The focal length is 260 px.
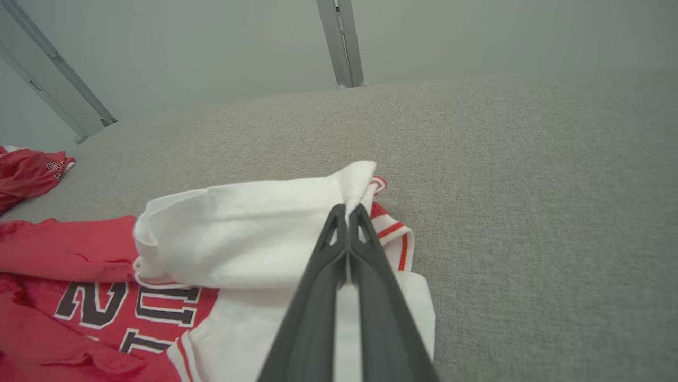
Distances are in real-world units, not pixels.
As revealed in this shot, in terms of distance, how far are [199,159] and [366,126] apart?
0.677 feet

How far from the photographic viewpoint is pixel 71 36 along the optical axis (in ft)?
2.561

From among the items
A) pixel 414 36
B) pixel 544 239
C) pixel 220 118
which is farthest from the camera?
pixel 414 36

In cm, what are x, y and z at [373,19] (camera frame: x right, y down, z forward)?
(7.6, -38.1, 57.8)

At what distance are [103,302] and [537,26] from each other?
785mm

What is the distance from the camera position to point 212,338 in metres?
0.154

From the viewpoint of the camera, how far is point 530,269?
0.151m

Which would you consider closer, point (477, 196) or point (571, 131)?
point (477, 196)

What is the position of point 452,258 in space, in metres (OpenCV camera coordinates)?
(0.072, 0.043, 0.165)

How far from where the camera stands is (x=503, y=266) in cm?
15.5

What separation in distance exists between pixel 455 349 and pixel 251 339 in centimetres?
11.2

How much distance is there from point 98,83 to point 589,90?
133.8cm

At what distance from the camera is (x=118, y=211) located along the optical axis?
28.5 centimetres

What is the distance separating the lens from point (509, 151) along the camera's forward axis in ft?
0.713

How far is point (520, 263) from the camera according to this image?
15.4cm

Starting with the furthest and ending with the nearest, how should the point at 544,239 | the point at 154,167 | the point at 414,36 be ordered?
the point at 414,36 > the point at 154,167 > the point at 544,239

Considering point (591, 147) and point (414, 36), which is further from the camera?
point (414, 36)

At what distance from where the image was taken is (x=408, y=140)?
254mm

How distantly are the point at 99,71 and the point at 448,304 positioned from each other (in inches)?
48.90

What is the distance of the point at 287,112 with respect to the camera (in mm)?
367

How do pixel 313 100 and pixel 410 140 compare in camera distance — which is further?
pixel 313 100

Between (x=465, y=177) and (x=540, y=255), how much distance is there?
0.075 metres

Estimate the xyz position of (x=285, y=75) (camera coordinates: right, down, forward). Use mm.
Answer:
(-149, -319, 721)
